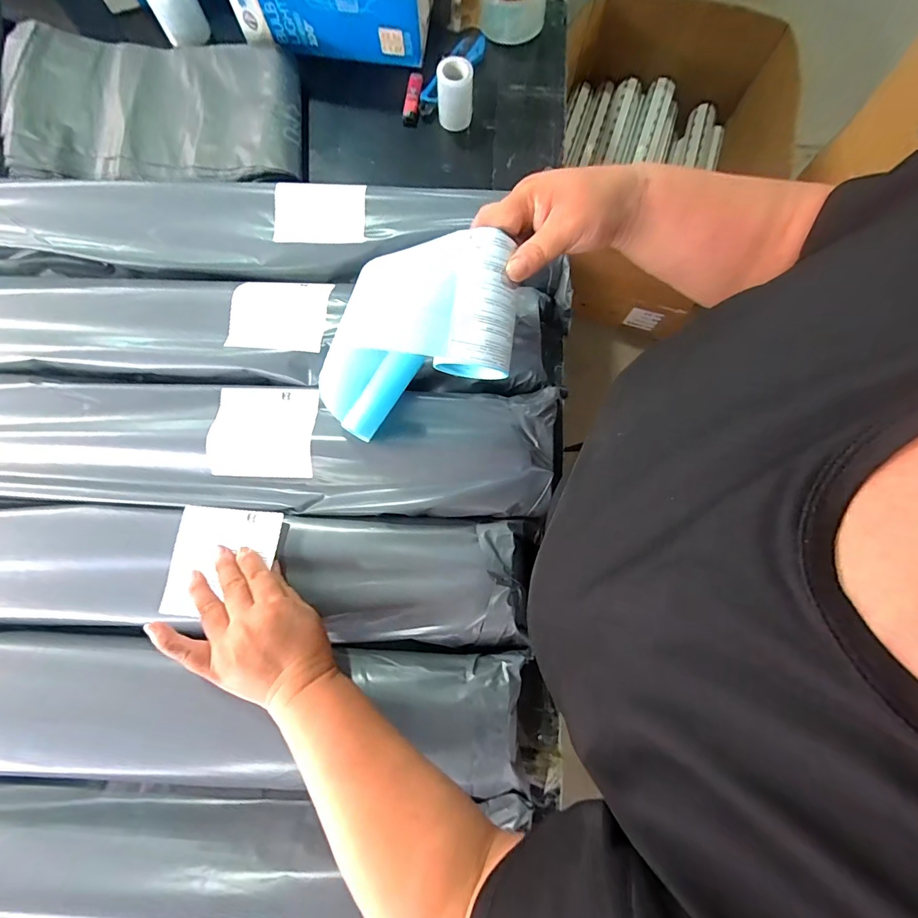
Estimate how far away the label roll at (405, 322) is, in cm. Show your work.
Opposite edges: (508, 236), (344, 428)
True size ≈ 21.6 cm
Size in pixels = √((508 − 344)² + (428 − 236)²) = 253 px
Focal length ≈ 430 px
Distance from the camera = focal length × true size / size in pixels = 430 × 21.6 / 253 = 36.7 cm
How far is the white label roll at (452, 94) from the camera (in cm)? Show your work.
Opposite edges: (454, 55), (454, 132)
True size ≈ 11.0 cm
Size in pixels = 132 − 55 = 77 px
Distance from the camera = focal length × true size / size in pixels = 430 × 11.0 / 77 = 61.4 cm
